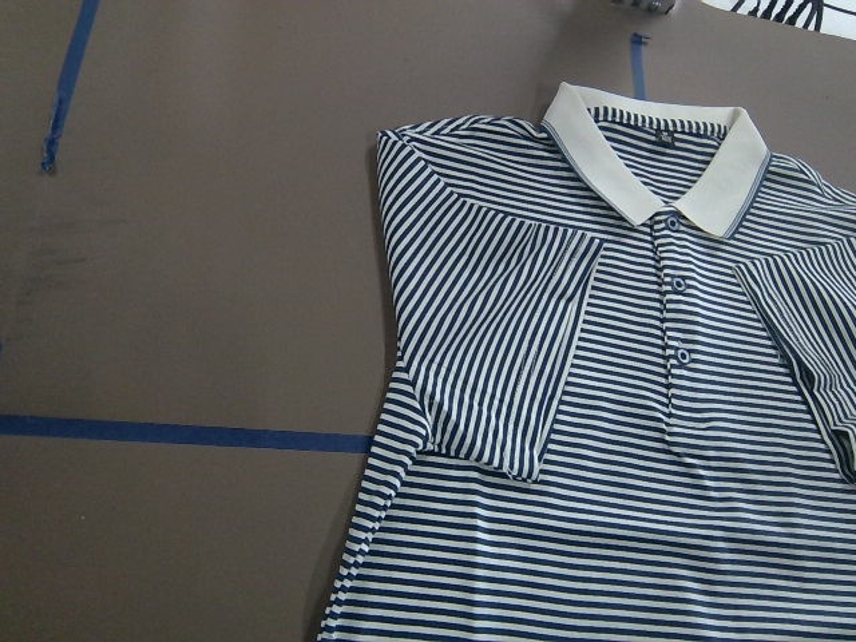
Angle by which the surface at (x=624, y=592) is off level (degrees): 2 degrees
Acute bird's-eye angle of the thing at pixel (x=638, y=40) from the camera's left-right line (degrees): 81 degrees
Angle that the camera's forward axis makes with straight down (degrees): 25 degrees
